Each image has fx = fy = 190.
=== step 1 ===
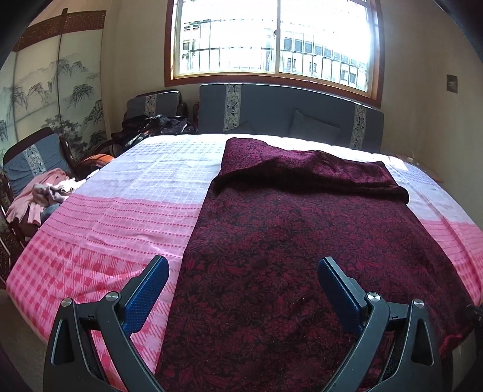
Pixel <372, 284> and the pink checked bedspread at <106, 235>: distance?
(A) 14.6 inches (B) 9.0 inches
A
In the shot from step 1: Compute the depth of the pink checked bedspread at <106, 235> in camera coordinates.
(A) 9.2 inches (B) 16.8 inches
A
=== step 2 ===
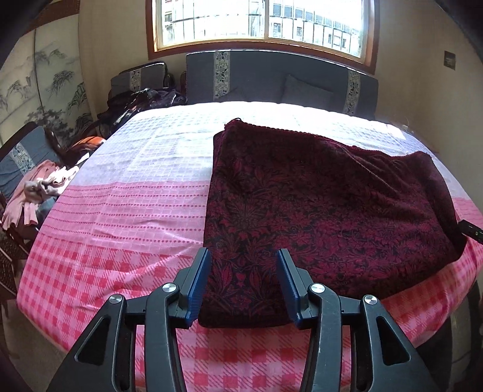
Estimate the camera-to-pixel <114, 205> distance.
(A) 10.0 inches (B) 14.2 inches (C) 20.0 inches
A
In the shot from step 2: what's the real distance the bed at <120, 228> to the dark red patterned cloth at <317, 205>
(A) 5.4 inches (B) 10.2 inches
B
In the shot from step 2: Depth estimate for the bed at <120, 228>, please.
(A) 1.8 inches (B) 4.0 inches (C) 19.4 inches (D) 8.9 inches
D
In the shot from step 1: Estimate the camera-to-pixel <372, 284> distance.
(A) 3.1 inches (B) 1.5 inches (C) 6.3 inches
C
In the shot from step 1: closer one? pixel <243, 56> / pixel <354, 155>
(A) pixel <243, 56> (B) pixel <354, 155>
B
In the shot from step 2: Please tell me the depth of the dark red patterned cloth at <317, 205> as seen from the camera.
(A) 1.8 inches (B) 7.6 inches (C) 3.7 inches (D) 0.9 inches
B
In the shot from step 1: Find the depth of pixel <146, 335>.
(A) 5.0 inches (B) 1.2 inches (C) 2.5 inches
A
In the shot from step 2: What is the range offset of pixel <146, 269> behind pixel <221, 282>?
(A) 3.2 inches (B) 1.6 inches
B
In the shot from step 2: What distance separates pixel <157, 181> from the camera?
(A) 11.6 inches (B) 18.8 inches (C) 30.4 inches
A
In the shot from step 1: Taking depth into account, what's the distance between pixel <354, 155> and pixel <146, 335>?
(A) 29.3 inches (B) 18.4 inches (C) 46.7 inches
A
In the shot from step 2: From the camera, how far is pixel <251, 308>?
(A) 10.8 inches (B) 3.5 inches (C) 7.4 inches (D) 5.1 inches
D
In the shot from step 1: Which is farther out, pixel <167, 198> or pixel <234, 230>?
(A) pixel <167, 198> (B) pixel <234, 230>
A
